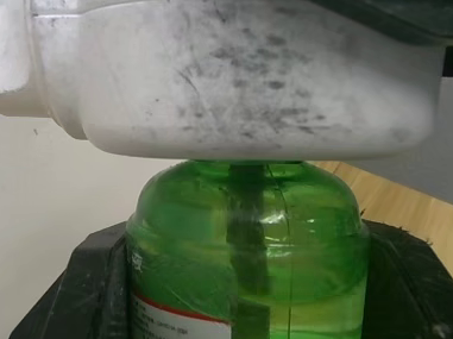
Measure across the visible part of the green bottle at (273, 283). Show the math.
Physical size ≈ 3.7 cm
Edge pixels: (131, 283), (364, 283)
Size in the image = 364 - 131 = 233 px
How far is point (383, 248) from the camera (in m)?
0.075
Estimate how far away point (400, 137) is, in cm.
6.2
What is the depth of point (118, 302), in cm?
7.2
